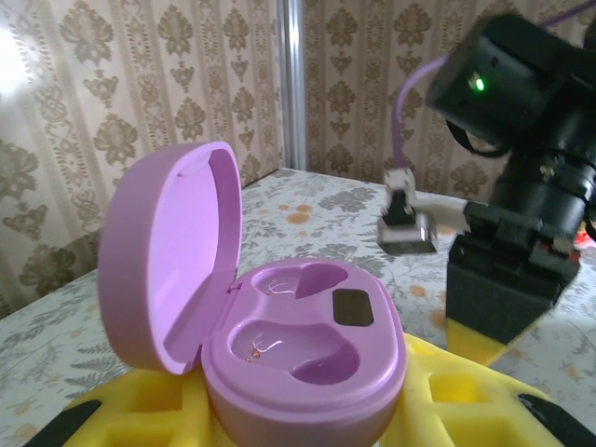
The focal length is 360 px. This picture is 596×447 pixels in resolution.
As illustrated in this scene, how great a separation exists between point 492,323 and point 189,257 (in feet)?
0.614

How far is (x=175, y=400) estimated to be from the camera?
0.068 metres

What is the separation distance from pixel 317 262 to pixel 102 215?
51.1cm

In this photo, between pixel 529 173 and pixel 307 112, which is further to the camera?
pixel 307 112

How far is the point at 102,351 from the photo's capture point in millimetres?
371

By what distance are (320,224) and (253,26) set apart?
0.417m

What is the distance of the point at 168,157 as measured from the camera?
0.201 feet

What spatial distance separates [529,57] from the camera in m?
0.218

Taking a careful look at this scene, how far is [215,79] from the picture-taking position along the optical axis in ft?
2.125

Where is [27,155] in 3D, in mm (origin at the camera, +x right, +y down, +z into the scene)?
(-325, -81, 425)

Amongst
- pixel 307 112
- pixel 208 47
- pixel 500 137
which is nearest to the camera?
pixel 500 137

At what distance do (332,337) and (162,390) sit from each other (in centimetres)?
3.4

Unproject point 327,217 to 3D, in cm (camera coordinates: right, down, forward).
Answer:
(4.5, -1.2, 62.8)

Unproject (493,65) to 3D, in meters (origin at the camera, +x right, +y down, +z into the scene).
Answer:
(0.117, -0.097, 0.220)

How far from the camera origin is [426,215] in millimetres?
268

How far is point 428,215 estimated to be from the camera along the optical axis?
0.268 metres

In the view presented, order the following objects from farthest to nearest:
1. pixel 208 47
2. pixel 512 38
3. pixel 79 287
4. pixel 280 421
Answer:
pixel 208 47, pixel 79 287, pixel 512 38, pixel 280 421

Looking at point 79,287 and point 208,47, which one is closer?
point 79,287

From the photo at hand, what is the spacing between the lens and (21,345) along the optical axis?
38.2 cm

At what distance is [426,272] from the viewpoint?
18.72 inches

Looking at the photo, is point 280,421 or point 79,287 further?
point 79,287

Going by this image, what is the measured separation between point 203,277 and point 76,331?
0.393 m

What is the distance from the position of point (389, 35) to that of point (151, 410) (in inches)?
29.62
